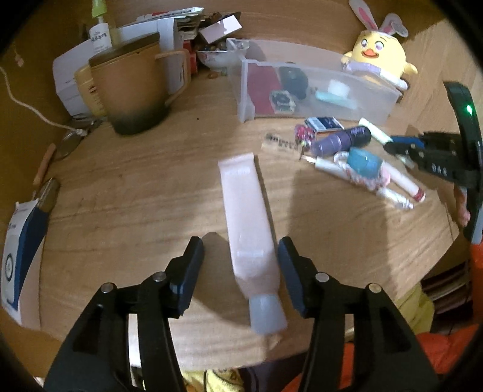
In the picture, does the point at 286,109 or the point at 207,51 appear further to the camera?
the point at 207,51

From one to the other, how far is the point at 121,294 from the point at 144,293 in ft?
0.054

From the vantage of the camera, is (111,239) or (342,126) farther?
(342,126)

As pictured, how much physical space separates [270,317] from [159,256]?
0.088 m

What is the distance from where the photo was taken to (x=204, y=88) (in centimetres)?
26.8

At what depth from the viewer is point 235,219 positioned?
0.435ft

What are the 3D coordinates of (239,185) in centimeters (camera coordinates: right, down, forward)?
(-0.1, -0.8, 14.8)

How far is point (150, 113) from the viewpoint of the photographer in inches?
7.33

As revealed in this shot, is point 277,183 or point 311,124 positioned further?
point 311,124

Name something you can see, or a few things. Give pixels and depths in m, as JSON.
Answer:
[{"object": "pale pink tube", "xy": [248, 223], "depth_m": 0.130}, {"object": "bin", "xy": [381, 108], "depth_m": 0.206}, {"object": "brown mug", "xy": [129, 87], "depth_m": 0.146}]

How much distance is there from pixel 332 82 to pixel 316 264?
19.9 cm

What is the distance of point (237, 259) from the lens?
117 millimetres

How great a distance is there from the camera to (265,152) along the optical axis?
0.182 m

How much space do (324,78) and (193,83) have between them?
0.224 m

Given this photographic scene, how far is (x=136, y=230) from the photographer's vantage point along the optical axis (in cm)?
13.2

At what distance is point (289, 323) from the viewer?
0.322ft

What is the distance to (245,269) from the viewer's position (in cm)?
11.3

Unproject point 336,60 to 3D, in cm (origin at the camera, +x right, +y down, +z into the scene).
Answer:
(19.6, -27.7, 26.7)
